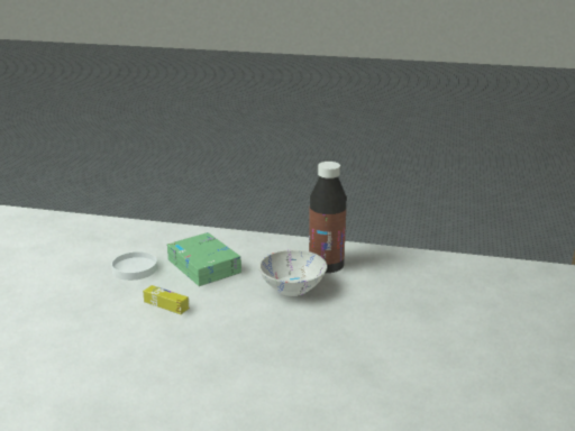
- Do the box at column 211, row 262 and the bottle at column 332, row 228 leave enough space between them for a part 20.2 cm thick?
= no
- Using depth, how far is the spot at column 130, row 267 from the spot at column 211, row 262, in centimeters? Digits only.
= 12.8
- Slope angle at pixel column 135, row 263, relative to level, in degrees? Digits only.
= 1
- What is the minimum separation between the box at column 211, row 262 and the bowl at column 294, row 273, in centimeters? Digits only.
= 4.0
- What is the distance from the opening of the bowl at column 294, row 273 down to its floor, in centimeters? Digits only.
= 3.1
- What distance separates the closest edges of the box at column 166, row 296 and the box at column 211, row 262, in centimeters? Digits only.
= 5.2
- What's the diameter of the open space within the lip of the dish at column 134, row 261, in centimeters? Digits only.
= 6.2
